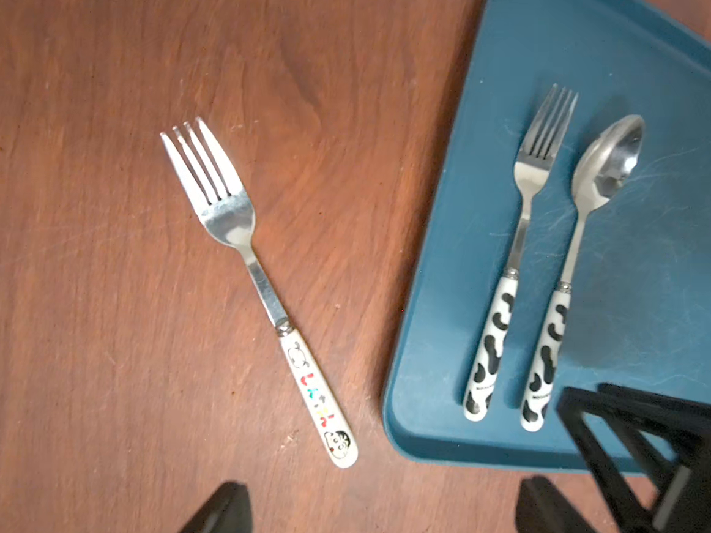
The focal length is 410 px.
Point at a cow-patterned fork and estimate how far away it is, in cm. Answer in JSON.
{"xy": [553, 116], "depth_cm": 23.0}
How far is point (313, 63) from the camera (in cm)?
19.2
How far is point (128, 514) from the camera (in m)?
0.199
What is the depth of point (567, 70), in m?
0.234
